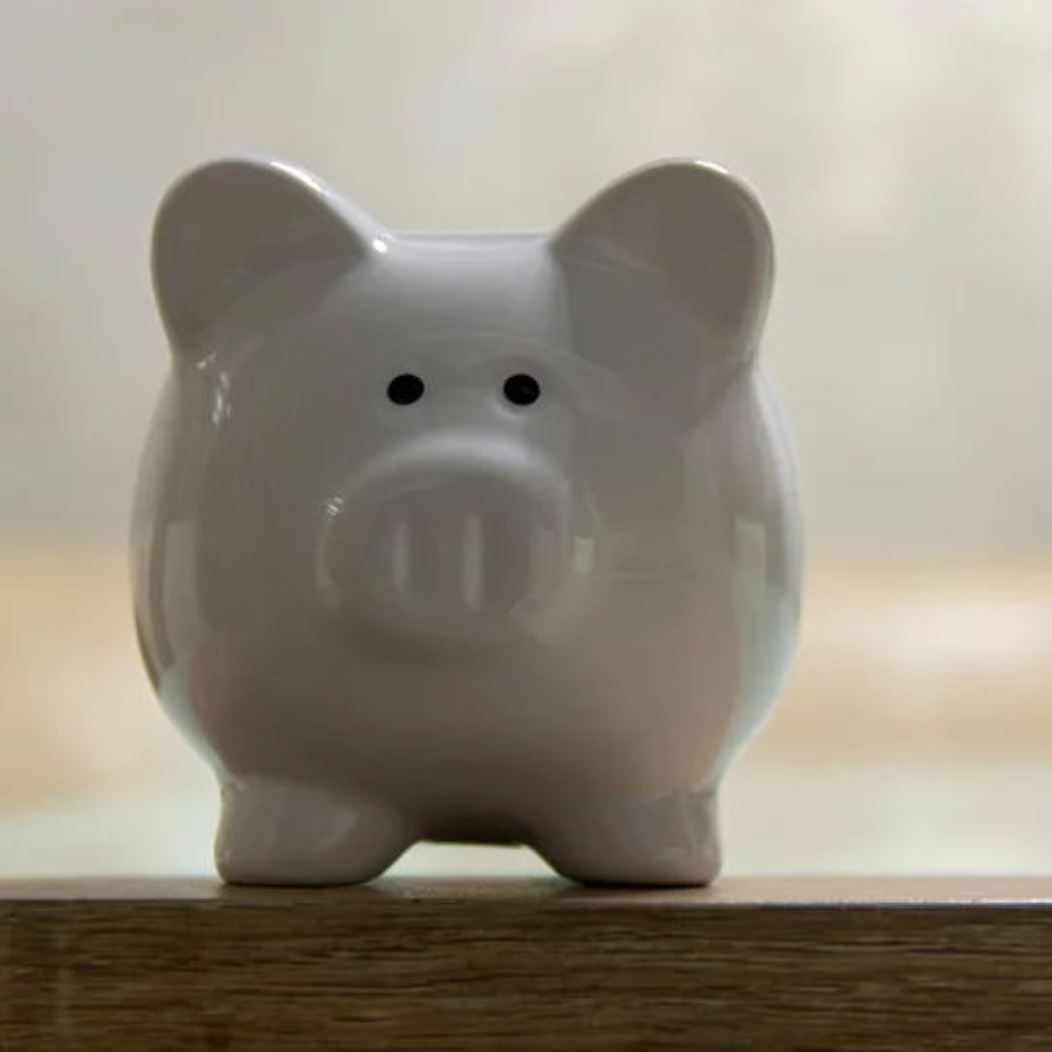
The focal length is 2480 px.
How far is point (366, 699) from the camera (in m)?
0.37
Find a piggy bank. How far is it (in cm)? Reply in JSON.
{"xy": [468, 526], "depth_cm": 35.3}
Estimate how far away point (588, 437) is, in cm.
36.9
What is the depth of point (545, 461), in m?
0.36
